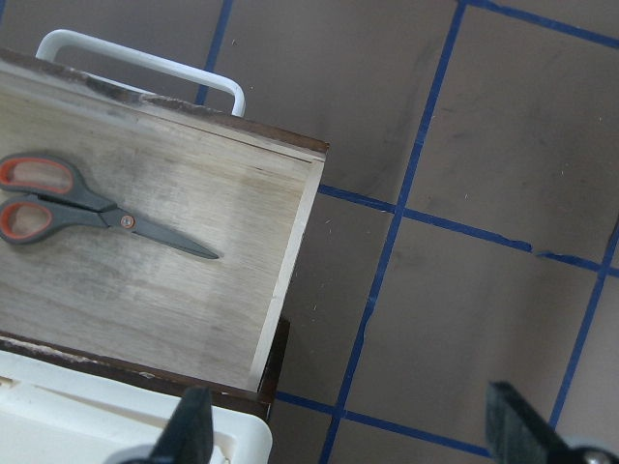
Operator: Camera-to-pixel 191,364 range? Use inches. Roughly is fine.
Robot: 15 inches
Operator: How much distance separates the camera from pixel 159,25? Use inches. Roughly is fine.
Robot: 19 inches
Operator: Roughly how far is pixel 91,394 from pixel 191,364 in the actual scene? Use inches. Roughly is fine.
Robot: 4 inches
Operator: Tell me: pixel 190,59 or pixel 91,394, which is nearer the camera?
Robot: pixel 91,394
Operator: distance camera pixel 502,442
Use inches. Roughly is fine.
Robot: 5 inches
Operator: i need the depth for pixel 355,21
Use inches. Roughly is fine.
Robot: 19 inches
